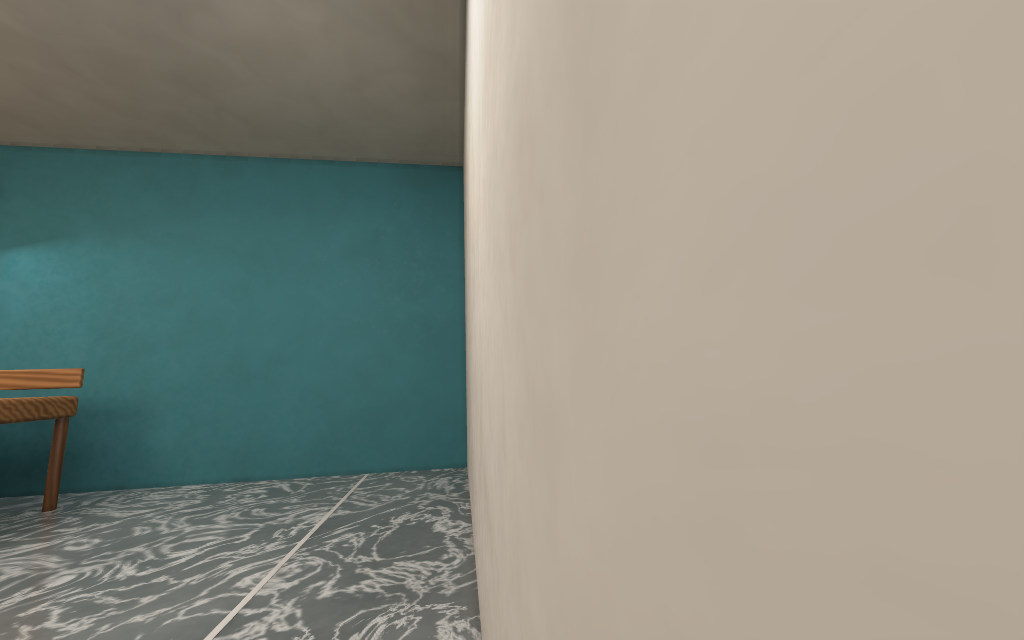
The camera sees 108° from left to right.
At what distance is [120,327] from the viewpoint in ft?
9.560

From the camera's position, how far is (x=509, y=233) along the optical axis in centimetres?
39.8

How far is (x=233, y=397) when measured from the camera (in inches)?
116.00

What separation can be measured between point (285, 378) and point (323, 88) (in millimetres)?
2170

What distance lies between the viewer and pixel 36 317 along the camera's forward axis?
284.6 cm

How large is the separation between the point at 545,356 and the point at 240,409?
11.566ft

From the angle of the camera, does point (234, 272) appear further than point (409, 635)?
Yes

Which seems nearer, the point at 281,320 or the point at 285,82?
the point at 285,82

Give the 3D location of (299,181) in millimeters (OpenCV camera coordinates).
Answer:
(-1866, -1216, 3280)

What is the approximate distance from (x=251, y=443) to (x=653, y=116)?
363.7cm

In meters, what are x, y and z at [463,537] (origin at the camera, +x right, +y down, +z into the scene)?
(-0.225, 1.011, 1.736)

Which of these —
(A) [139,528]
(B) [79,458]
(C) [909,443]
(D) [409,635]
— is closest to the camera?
(C) [909,443]

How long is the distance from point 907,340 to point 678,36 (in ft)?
0.281

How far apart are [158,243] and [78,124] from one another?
37.29 inches

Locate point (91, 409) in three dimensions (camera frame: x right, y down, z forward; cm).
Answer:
(-315.6, 67.2, 280.3)

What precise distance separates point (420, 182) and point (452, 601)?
3168mm

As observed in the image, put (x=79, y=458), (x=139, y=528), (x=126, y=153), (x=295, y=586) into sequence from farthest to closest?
(x=126, y=153) > (x=79, y=458) > (x=139, y=528) > (x=295, y=586)

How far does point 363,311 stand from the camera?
10.445 ft

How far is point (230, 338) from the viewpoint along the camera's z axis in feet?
9.873

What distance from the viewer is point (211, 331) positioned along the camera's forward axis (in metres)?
2.998

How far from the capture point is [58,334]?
2849 mm

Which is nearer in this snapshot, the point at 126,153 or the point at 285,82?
the point at 285,82

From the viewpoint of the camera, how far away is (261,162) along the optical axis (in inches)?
128.35
